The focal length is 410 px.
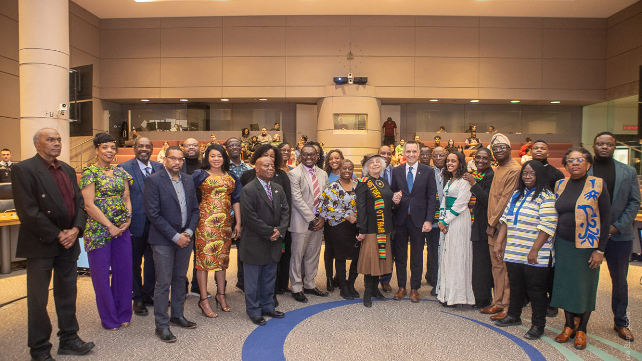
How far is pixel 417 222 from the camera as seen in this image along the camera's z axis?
495cm

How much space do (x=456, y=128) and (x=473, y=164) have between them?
41.3ft

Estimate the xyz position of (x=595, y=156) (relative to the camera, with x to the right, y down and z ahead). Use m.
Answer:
(2.75, -0.24, 4.13)

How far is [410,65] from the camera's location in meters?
17.0

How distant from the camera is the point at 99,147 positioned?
3951mm

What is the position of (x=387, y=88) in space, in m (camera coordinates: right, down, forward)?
(2.73, -3.80, 17.03)

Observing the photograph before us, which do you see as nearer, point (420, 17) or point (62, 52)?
point (62, 52)

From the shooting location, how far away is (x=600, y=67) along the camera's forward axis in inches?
660

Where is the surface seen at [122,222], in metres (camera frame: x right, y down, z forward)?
(-1.91, 0.41, 3.97)

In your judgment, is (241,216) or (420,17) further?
(420,17)

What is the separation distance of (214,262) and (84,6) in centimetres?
1607

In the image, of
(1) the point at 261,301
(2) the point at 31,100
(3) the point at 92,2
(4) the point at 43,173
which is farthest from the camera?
(3) the point at 92,2

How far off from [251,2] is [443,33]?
307 inches

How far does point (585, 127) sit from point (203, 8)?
1706 centimetres

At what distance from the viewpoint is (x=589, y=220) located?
349 cm

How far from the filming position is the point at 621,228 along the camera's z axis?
12.4ft

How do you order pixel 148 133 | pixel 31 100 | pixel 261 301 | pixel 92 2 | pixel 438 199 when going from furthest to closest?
pixel 148 133, pixel 92 2, pixel 31 100, pixel 438 199, pixel 261 301

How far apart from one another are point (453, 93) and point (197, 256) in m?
15.1

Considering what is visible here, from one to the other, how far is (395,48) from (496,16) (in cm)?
427

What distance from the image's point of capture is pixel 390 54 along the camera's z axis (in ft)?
55.5

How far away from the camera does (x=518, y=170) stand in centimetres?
423

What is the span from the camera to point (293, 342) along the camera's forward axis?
3.69 metres

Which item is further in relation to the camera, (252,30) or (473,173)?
(252,30)
